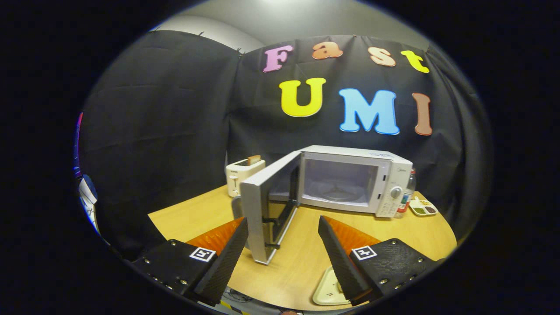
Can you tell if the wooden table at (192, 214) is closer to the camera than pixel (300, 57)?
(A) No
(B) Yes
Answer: B
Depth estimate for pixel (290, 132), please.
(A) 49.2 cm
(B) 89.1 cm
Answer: B
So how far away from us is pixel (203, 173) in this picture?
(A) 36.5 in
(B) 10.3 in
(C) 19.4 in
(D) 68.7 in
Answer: A
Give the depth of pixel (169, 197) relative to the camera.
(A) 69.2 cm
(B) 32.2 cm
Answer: A
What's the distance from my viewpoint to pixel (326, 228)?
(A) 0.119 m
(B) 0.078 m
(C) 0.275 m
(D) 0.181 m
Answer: A
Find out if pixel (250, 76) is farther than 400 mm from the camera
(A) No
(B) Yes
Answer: B
